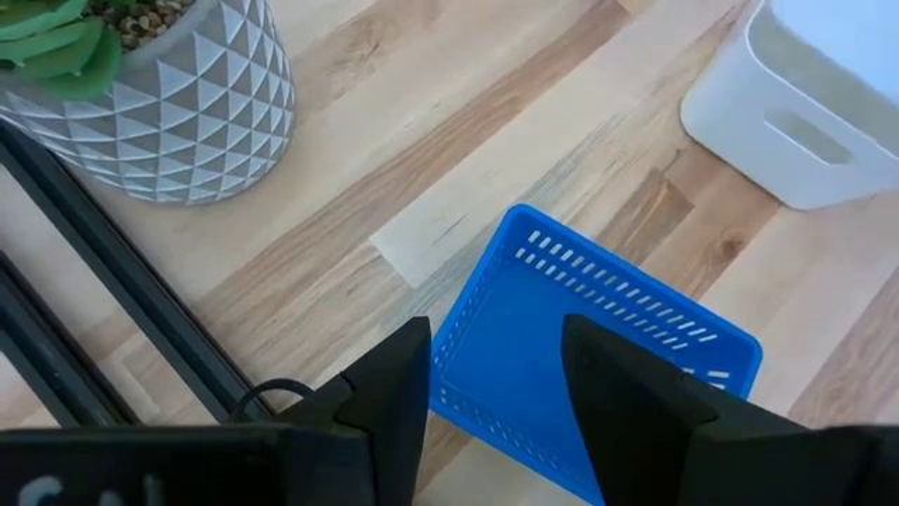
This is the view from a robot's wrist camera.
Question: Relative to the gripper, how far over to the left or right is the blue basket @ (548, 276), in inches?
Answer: 1.9 to the right

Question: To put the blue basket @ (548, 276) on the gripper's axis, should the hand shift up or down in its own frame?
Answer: down

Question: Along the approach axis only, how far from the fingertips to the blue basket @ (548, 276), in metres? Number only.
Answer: 0.168

